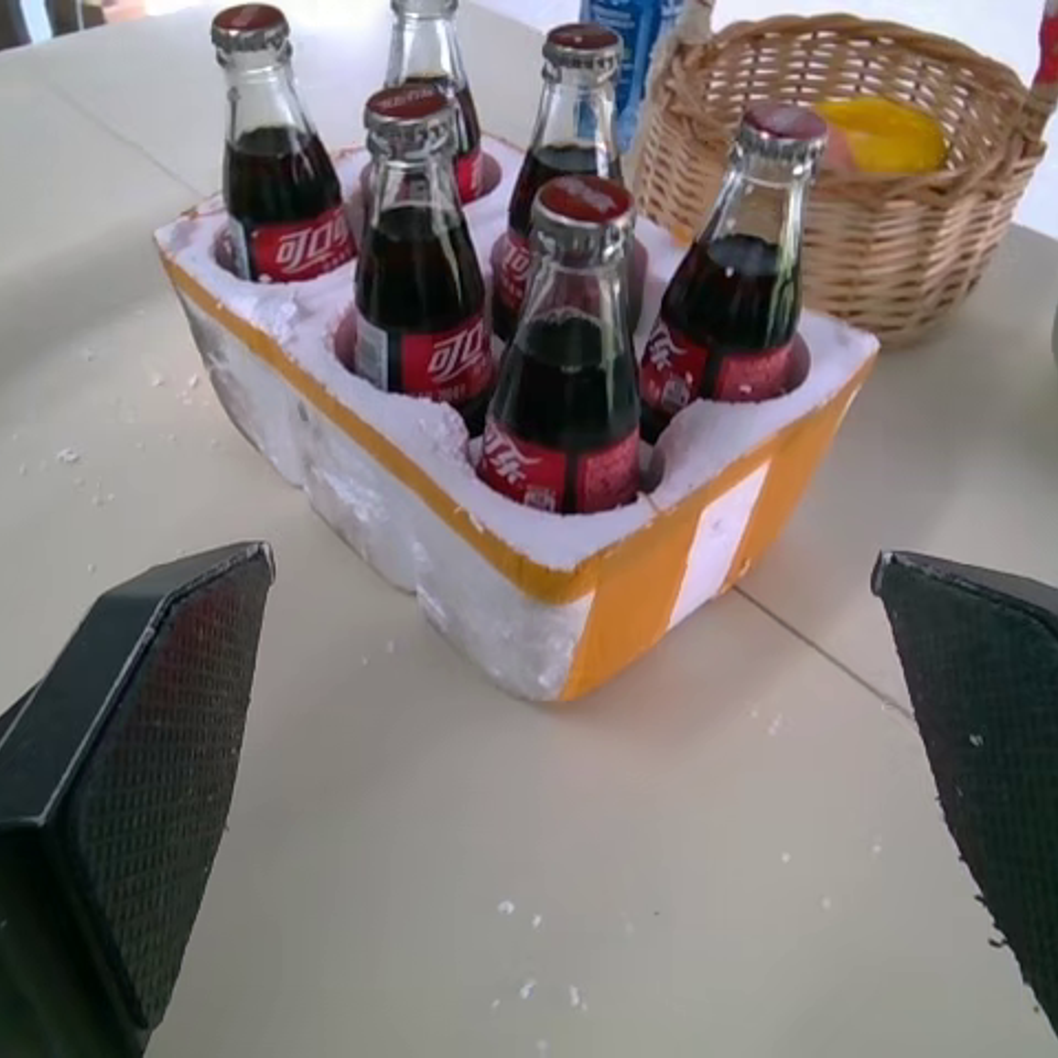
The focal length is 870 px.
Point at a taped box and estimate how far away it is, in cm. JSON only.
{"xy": [554, 600], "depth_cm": 25.9}
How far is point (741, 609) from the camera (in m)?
0.365
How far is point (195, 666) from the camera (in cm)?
7.8
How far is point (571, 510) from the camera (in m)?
0.274
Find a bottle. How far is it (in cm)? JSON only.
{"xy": [563, 417], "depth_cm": 25.3}
